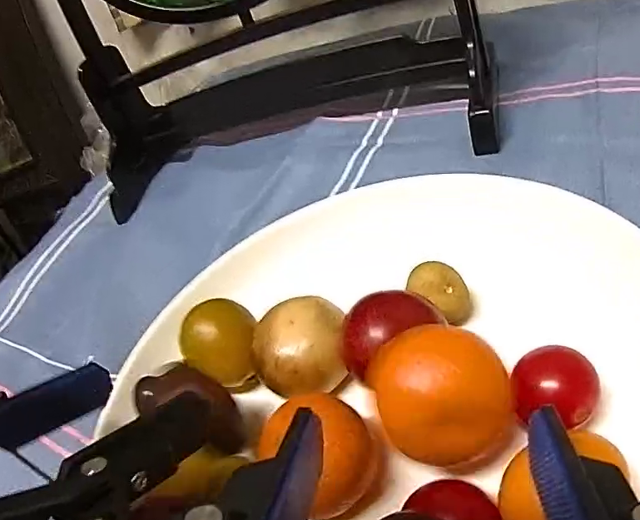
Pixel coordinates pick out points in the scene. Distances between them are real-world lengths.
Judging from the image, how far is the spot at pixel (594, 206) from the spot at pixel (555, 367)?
8.0 centimetres.
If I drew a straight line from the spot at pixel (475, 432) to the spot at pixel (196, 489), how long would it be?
10.7 centimetres.
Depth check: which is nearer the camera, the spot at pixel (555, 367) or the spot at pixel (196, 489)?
The spot at pixel (555, 367).
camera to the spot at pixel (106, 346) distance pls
29.8 centimetres.
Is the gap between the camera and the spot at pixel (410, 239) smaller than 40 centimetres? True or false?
True.
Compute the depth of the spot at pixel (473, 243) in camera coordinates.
22.9 centimetres.
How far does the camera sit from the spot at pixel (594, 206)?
18.8 centimetres.
